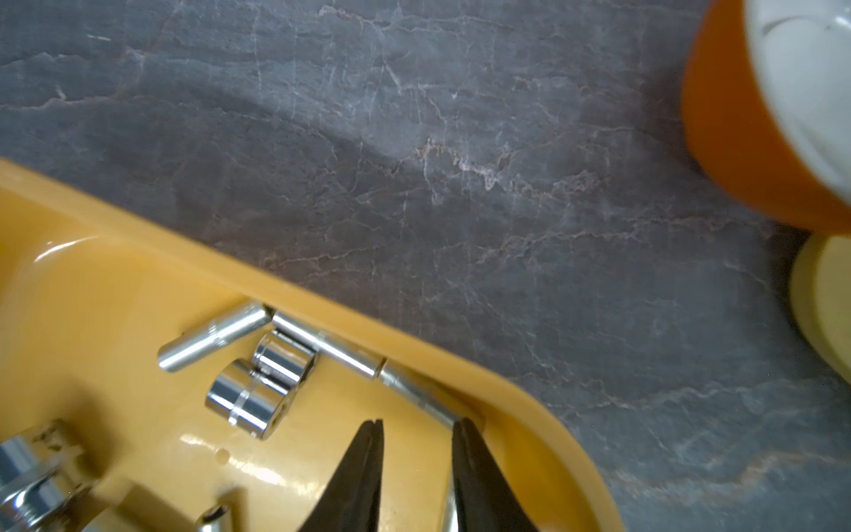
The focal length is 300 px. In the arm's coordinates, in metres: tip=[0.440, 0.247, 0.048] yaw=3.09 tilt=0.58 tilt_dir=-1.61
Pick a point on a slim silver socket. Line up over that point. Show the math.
Slim silver socket: at (416, 391)
Going straight down, the gripper lands at: (418, 410)
Error right in the image: about 0.000 m
Error up in the image: about 0.007 m
Image right, in the arm's axes = (cos(yaw), sin(yaw)) = (cos(3.09), sin(3.09)) = (-0.999, 0.052)
Image up, in the arm's axes = (-sin(yaw), cos(yaw)) = (-0.052, -0.999)
Move = error right * image right + error up * image up = 0.000 * (-0.999, 0.052) + 0.007 * (-0.052, -0.999) = (0.000, -0.007) m
Target = tip + move = (0.440, 0.247) + (0.000, -0.007) = (0.440, 0.240) m
Distance to move = sqrt(0.000^2 + (-0.007)^2) = 0.007 m
Lined up already (within 0.02 m)? 0.007 < 0.02, so yes
